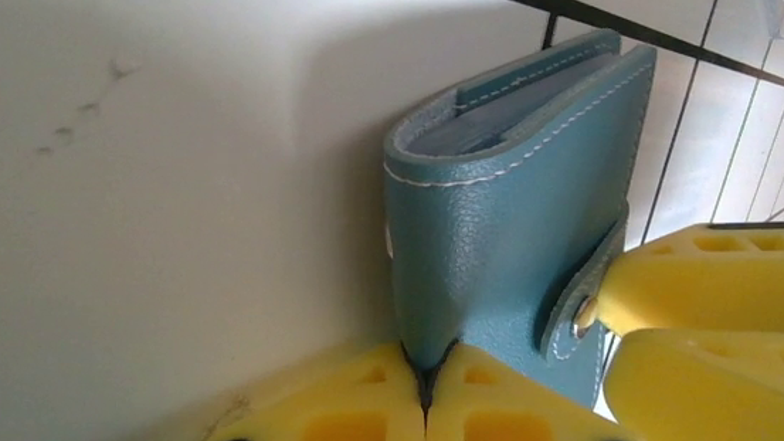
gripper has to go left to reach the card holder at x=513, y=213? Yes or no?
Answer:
no
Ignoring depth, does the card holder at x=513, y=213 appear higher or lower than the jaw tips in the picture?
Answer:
higher
